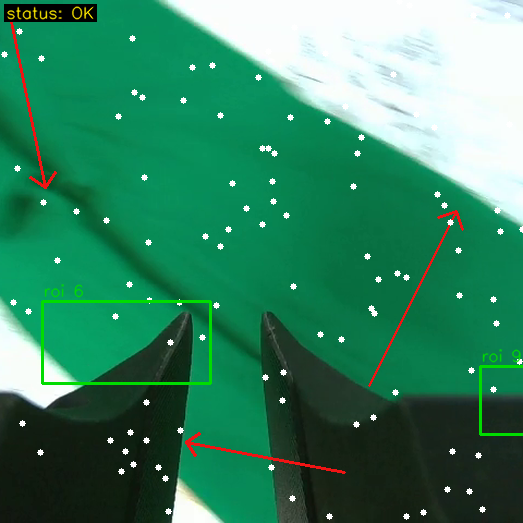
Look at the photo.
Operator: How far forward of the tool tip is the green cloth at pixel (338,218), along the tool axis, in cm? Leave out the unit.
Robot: 8.6
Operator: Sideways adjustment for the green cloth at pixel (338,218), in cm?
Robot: right by 5.9
